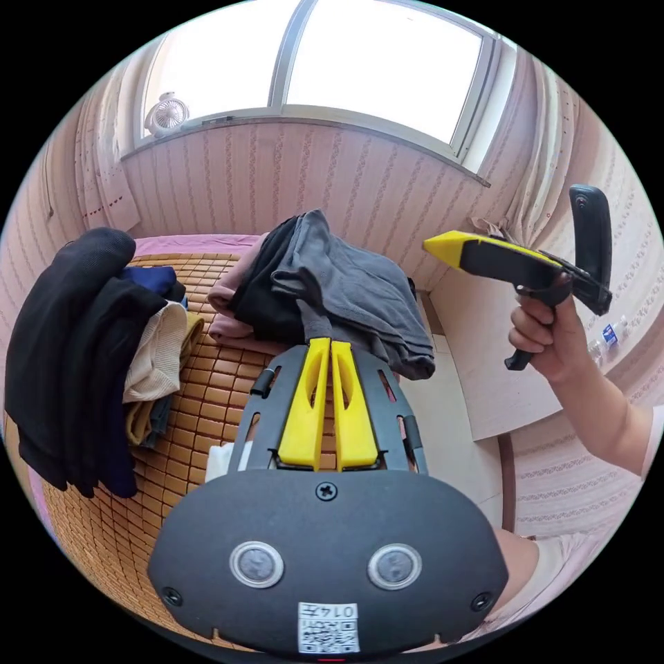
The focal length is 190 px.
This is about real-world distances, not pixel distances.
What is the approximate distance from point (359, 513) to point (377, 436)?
31mm

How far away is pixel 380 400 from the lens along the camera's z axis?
0.081 meters

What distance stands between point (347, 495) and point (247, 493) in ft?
0.096

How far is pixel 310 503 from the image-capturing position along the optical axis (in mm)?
42

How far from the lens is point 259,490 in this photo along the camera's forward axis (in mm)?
44

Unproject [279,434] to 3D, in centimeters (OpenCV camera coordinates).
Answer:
(-2.1, 3.6, 6.6)

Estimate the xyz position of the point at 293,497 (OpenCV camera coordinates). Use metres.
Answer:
(-0.012, 0.045, 0.043)

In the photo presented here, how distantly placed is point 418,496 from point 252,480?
0.050 metres

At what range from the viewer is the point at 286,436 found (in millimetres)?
66

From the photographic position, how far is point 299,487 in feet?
0.151

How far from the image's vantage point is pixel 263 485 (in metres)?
0.045

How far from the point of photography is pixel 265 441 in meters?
0.063

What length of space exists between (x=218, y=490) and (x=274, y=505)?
0.061 feet

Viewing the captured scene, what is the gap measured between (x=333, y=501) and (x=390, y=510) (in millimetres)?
16

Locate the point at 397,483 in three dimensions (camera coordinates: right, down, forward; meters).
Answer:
(0.019, 0.043, 0.047)

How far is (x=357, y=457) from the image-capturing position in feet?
0.199

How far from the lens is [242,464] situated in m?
0.056
